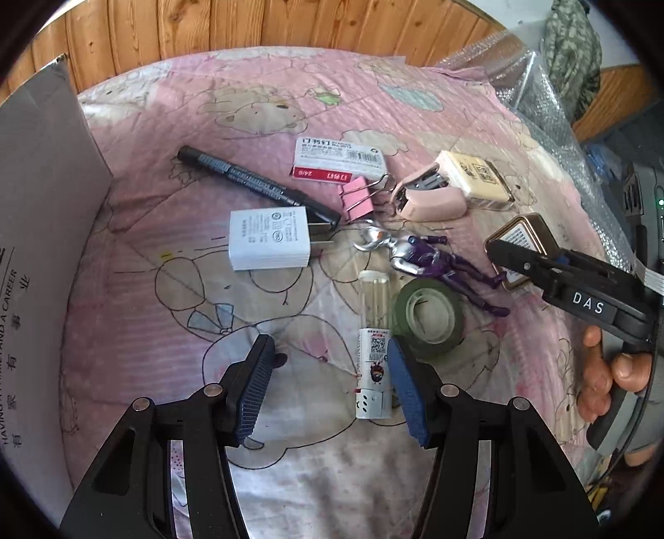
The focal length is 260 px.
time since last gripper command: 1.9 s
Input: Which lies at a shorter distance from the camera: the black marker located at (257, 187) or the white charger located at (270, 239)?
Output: the white charger
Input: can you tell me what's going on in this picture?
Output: a gripper is reaching over a pink cartoon-print cloth scattered with small items like a marker, a stapler, little boxes and a clear tube, while a hand holds another device at the right.
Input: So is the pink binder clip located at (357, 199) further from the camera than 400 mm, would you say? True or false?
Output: false
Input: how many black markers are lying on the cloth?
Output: just one
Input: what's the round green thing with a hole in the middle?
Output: a roll of tape
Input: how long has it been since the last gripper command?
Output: it's been 1.9 s since the last gripper command.
